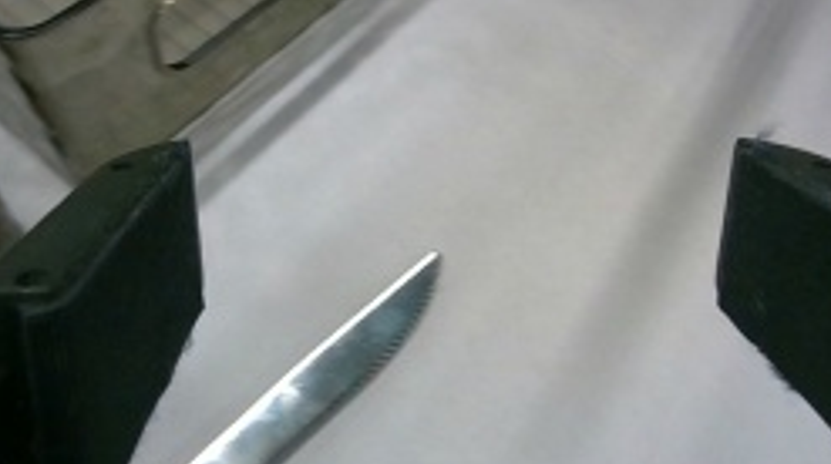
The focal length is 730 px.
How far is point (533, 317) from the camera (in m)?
0.220
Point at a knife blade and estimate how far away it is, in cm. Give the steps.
Location: (317, 388)
Edges: (270, 387), (311, 431)
Size in pixels = √((311 - 270)² + (431 - 387)²) = 60 px
True size ≈ 1.6 cm
Distance = focal length × true size / size in pixels = 730 × 1.6 / 60 = 19.5 cm
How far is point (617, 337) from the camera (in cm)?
21.8
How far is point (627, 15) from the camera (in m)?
0.297
